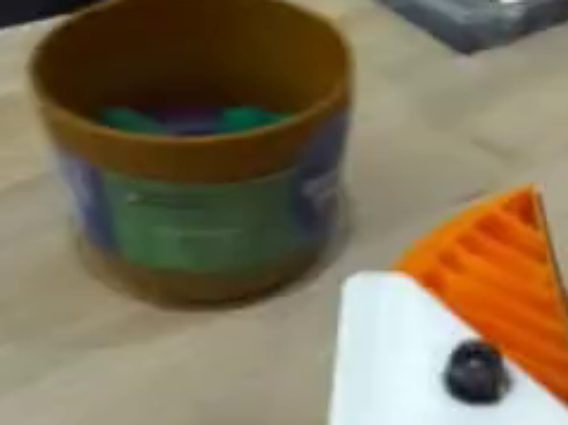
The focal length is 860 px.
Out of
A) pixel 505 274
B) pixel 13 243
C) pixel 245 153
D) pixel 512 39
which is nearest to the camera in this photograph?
pixel 505 274

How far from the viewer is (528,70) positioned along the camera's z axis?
0.566 metres

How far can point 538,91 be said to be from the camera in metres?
0.545

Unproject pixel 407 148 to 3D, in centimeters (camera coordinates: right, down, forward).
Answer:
(7.1, -3.7, 49.1)

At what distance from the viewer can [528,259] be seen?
0.447 feet

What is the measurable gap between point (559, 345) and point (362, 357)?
0.032m

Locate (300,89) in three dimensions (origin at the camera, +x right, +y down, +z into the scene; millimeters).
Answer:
(9, -60, 420)

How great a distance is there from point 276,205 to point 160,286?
65 mm

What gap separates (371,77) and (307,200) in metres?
0.209

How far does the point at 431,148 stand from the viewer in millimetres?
492

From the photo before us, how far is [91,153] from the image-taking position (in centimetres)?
33.7

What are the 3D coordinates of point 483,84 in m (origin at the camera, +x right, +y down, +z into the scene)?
(0.130, -0.084, 0.548)

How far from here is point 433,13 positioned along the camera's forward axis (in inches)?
23.27

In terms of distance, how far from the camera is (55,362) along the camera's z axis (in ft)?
1.216

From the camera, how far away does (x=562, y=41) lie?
0.595m

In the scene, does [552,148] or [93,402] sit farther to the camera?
[552,148]

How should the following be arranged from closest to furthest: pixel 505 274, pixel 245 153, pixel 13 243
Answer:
pixel 505 274 → pixel 245 153 → pixel 13 243

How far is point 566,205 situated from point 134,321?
0.751ft

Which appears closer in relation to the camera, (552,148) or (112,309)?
(112,309)

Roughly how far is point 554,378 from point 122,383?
0.895 feet

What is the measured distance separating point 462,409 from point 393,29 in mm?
533

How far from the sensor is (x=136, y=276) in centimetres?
38.5

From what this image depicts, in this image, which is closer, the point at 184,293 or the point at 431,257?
the point at 431,257
